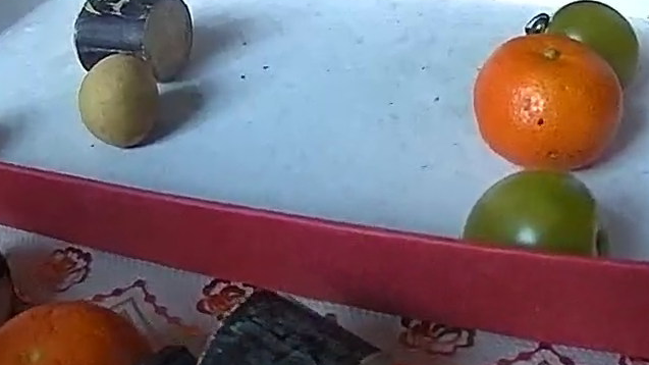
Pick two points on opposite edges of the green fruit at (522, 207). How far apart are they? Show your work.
Actual span ≈ 2.8 cm
Opposite edges: (476, 202), (598, 216)
Span in pixels = √((598 - 476)² + (216 - 202)²) = 123 px
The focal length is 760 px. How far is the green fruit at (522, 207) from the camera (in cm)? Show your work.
Distance from the camera = focal length × actual span / span in pixels = 760 × 2.8 / 123 = 17.3 cm
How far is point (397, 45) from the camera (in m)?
0.286
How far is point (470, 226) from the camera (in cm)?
17.6
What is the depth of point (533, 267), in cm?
15.4
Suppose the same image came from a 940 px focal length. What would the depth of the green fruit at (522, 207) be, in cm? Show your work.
Distance from the camera = focal length × actual span / span in pixels = 940 × 2.8 / 123 = 21.4 cm
